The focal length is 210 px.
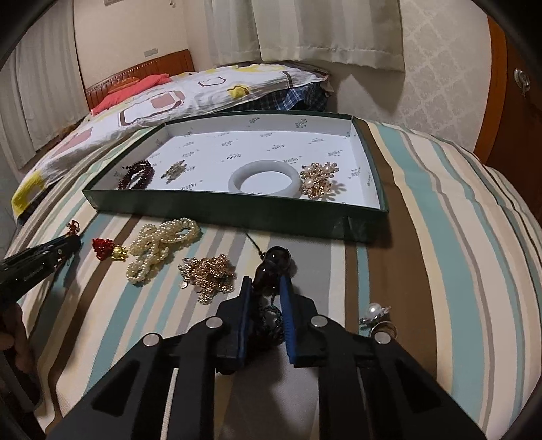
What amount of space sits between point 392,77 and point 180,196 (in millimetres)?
875

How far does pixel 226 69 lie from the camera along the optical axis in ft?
3.533

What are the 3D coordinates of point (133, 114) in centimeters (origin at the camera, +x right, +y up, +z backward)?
(-47.6, 42.9, -55.3)

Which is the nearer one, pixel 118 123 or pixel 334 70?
pixel 118 123

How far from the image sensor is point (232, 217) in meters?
0.157

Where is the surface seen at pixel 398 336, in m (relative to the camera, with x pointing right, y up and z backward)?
(0.081, -0.064, -0.095)

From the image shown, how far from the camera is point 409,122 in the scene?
58.2cm

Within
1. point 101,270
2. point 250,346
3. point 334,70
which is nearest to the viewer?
point 250,346

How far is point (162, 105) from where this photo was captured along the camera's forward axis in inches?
23.05

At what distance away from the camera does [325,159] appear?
0.228m

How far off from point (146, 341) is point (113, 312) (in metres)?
0.096

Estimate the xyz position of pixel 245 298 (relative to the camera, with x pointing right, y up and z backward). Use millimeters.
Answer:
(-9, -32, -96)

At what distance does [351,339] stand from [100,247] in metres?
0.208

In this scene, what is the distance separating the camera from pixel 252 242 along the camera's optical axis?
15.6 cm

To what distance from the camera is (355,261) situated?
13.6cm

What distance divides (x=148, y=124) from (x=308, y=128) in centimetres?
55.1

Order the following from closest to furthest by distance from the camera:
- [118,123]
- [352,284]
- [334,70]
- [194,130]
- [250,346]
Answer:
[250,346], [352,284], [194,130], [118,123], [334,70]

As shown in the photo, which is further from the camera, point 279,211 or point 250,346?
point 279,211

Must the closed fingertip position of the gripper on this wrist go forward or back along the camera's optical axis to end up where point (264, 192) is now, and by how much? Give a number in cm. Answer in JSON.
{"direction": "forward", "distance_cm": 6.4}

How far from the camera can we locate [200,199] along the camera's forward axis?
14.9 centimetres

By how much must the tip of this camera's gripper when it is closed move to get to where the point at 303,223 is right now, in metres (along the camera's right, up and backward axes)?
(0.026, 0.042, -0.015)

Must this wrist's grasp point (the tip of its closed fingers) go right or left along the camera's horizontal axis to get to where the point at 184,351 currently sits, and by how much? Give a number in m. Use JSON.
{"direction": "left", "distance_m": 0.029}

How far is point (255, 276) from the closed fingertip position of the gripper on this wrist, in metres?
0.011

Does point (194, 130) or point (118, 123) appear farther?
point (118, 123)

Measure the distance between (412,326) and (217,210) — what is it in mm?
161

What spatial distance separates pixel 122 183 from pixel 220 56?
1.574m

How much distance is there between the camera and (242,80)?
2.226ft
